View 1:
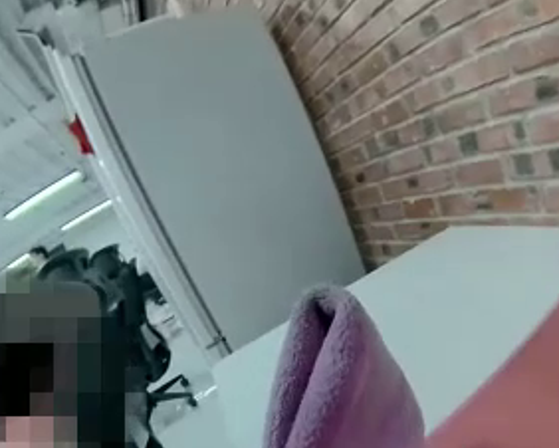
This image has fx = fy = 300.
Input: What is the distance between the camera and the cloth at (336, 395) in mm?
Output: 86 mm.
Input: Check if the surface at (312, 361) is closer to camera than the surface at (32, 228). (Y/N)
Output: Y.
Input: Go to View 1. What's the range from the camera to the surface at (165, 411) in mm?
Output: 1790 mm.
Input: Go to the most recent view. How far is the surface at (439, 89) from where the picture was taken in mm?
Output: 562 mm.
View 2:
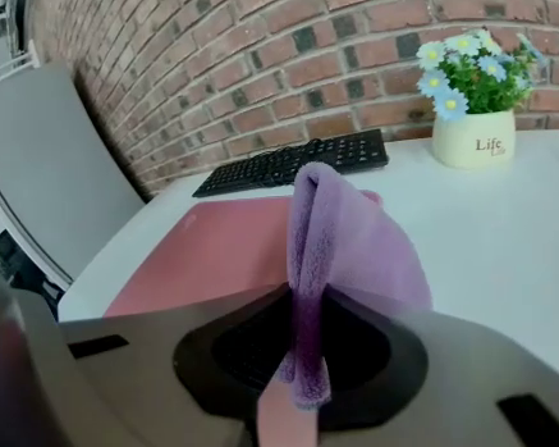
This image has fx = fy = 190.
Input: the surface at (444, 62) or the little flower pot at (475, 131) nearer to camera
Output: The surface at (444, 62).
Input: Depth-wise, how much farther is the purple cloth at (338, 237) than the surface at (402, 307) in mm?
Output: 27 mm.
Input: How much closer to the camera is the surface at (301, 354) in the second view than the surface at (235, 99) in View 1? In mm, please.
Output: 690 mm.
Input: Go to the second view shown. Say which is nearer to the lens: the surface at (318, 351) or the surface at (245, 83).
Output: The surface at (318, 351).
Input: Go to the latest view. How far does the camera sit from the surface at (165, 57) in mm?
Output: 369 mm.
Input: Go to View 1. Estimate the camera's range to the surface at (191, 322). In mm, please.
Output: 696 mm.
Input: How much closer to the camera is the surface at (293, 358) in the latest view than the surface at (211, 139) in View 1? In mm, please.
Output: 658 mm.
